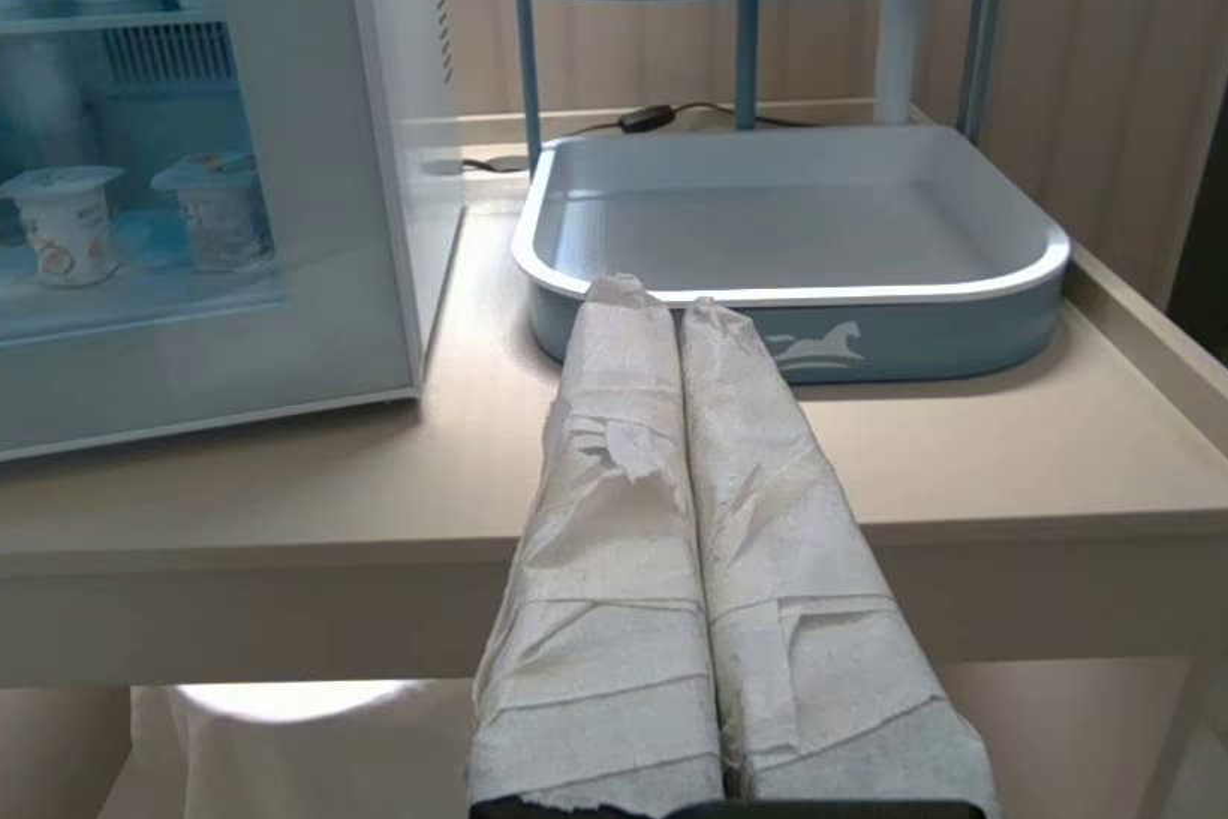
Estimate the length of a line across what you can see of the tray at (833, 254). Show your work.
True size ≈ 32.9 cm
Endpoints: (519, 265), (1070, 246)
Apparent size = sqrt((1070 - 519)^2 + (265 - 246)^2) = 551 px
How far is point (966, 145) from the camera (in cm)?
78.2
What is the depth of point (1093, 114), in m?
1.040
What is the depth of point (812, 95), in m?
1.028
